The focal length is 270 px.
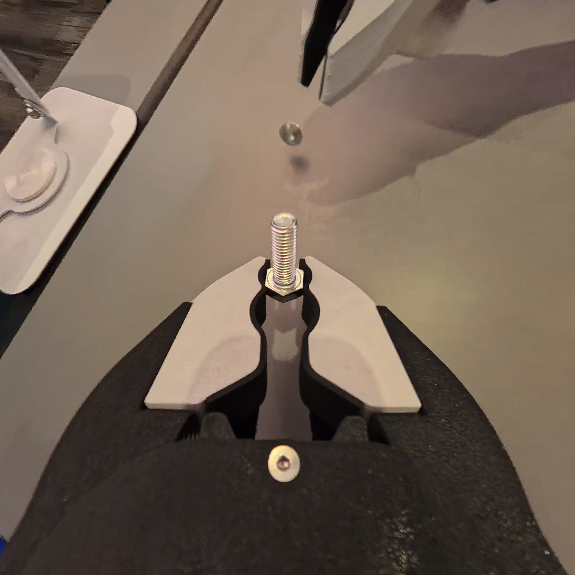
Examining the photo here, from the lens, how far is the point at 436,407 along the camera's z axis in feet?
0.21

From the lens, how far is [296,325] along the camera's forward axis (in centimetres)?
19.4

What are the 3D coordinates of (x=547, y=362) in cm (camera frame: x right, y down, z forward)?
(15.0, 4.3, 15.6)

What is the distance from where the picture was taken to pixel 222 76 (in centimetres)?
26.3

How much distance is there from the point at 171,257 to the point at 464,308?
0.738 feet

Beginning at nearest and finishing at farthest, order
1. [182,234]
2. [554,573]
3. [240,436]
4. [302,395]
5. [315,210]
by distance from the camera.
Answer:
1. [554,573]
2. [302,395]
3. [240,436]
4. [315,210]
5. [182,234]

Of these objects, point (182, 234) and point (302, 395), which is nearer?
point (302, 395)

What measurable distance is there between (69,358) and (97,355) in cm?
2.9

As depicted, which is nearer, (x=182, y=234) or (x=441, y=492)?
(x=441, y=492)

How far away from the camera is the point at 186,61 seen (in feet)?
0.92

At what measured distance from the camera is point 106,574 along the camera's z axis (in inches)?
1.53

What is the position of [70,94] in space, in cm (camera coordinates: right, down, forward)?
(-25.8, -23.0, 30.8)

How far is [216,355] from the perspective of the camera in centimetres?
7.6

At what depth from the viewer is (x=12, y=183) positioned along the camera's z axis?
28.0cm

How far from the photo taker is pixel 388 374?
7.2cm

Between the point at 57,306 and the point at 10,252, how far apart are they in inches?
3.60

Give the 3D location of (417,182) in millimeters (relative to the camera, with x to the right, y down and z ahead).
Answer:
(97, -78, 195)

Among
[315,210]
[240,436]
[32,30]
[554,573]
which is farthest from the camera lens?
[32,30]

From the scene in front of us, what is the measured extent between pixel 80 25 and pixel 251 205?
2.49 metres

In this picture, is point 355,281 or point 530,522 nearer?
point 530,522

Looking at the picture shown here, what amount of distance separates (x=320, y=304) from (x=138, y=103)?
32.9cm

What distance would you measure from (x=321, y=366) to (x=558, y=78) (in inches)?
10.98

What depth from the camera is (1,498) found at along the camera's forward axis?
0.22 meters
